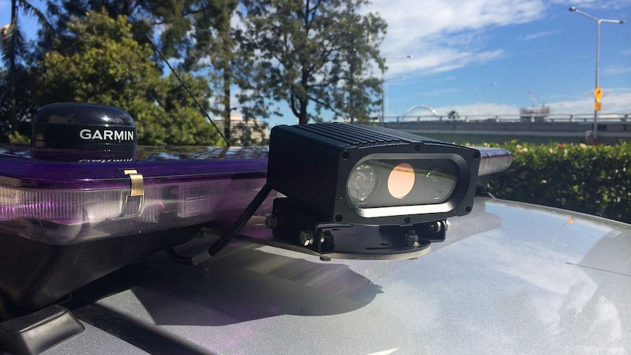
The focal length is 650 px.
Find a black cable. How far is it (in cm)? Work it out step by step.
Position in the image: (228, 230)
Endpoints: (181, 263), (271, 190)
Size in the image = sqrt((271 - 181)**2 + (263 - 190)**2) = 116 px
Actual size ~ 15.0 cm
Distance = focal length * actual size / size in the image = 650 * 15.0 / 116 = 84.1 cm
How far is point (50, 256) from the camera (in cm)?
80.6
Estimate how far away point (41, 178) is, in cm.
77.7
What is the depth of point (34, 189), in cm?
77.8
